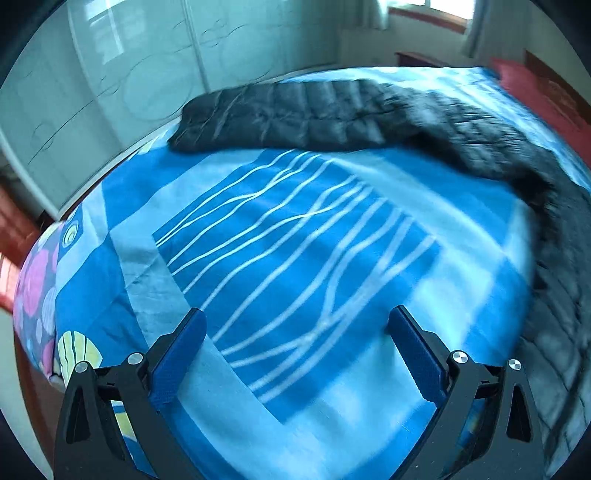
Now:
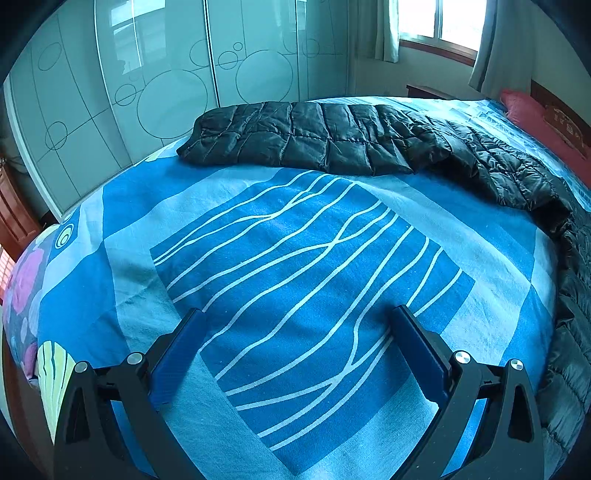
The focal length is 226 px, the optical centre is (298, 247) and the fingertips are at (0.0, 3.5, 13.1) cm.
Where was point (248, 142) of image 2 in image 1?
[233, 127]
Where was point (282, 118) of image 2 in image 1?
[264, 101]
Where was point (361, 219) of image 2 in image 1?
[336, 193]
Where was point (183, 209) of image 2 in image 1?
[178, 195]
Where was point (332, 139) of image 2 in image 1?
[311, 117]
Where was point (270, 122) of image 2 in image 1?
[253, 105]
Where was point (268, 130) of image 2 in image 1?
[250, 114]
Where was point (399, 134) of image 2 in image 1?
[376, 109]
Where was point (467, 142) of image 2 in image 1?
[449, 113]
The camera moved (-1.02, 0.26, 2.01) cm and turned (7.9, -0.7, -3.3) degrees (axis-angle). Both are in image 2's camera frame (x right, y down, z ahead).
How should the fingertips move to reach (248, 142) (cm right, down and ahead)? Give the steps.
Match in image 1: (233, 127)
Lens distortion: too large to triangulate
Depth by eye ≈ 19.0 cm
Right of the camera ≈ -4.6 cm
Down from the camera ≈ -9.8 cm
From the fingertips = (right, down, depth) - fingertips = (-4.6, -9.8, 19.0) - (0.0, 3.5, 13.1) = (-4.6, -13.3, 5.9) cm
Between the fingers? no
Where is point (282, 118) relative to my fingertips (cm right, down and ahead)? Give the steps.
Match in image 1: (264, 101)
Lens distortion: too large to triangulate
Depth by eye ≈ 21.0 cm
Right of the camera ≈ -1.7 cm
Down from the camera ≈ -13.6 cm
From the fingertips = (right, down, depth) - fingertips = (-1.7, -13.6, 21.0) - (0.0, 3.5, 13.1) = (-1.7, -17.1, 7.9) cm
Between the fingers? no
